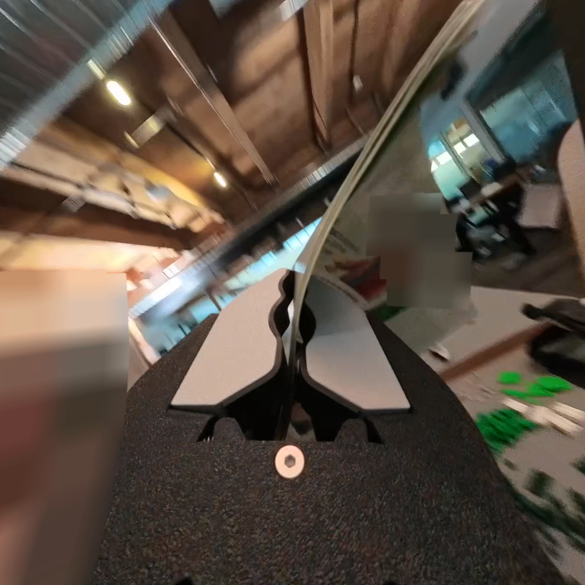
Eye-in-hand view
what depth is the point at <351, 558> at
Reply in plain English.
From where the picture was taken, the point at <351, 558> is about 3.8 cm away.
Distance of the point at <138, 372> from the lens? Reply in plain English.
Measured from the camera, the point at <138, 372> is 443.2 cm away.
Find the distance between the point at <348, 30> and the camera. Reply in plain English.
Measured from the camera, the point at <348, 30> is 303.3 cm away.
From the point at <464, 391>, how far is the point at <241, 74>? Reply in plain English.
The vector from the point at <464, 391> to the point at <241, 74> has a length of 358.7 cm.
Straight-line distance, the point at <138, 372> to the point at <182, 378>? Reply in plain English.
Going straight from the point at <138, 372> to the point at <182, 378> covers 535.1 cm.
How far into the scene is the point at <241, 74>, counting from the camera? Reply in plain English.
The camera's distance to the point at <241, 74> comes out to 275.1 cm.
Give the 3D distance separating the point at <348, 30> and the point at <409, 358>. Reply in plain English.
The real-world distance between the point at <348, 30> and the point at <409, 358> is approximately 444.9 cm.
